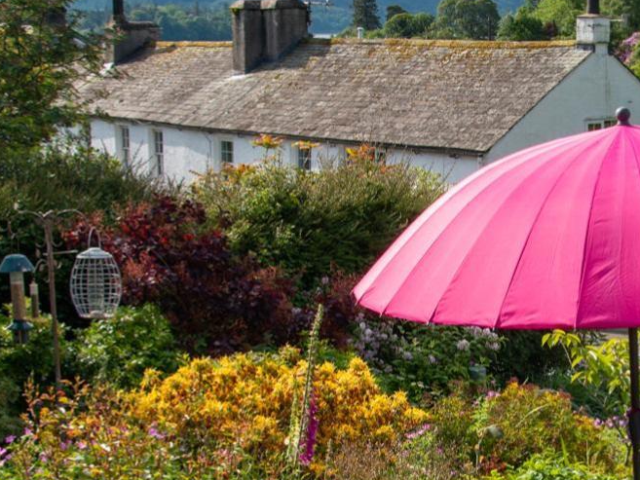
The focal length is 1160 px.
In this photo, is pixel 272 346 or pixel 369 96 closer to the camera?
pixel 272 346

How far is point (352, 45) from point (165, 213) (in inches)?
811

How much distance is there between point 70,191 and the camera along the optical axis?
13.0 meters

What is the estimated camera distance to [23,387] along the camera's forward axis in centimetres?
886

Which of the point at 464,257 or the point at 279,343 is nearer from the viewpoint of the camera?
the point at 464,257

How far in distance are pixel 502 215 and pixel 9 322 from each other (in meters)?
6.10

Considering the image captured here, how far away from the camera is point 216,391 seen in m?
7.18

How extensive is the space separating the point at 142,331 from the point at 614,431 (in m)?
3.74

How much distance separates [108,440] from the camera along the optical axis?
4.48 m

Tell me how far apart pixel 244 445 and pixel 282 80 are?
2516 cm

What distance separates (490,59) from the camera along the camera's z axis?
27.5 m

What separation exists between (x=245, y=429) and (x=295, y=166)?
8.54 m

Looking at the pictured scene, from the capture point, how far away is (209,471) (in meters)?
4.72

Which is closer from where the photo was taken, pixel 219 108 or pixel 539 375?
pixel 539 375

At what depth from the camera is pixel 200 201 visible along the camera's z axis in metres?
13.2

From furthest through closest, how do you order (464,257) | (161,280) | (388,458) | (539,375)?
1. (539,375)
2. (161,280)
3. (388,458)
4. (464,257)

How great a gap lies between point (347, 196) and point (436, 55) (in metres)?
16.5

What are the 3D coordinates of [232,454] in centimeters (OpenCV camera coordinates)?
(-35, 87, 478)

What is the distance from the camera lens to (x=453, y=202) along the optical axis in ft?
15.2

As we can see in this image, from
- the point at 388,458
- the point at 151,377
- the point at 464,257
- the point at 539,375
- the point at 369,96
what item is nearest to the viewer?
the point at 464,257

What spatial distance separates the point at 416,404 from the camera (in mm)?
9408

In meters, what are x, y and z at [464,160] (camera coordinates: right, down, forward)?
(3.06, -1.70, 24.62)

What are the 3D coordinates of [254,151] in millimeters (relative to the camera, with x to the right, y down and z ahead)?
(-1540, -2119, 28267)
